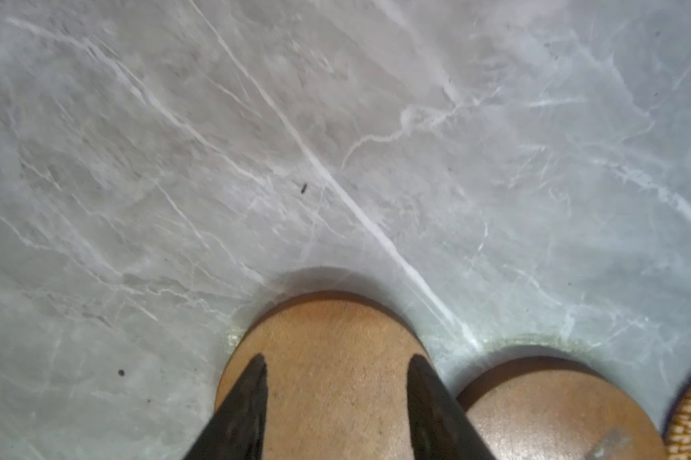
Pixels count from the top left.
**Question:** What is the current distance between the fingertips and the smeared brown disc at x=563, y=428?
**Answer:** 13.3 cm.

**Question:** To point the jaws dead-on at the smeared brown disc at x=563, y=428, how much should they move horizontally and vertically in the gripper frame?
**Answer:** Right 10.6 cm, down 7.5 cm.

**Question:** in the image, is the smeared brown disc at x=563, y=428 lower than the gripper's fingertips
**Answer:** Yes.

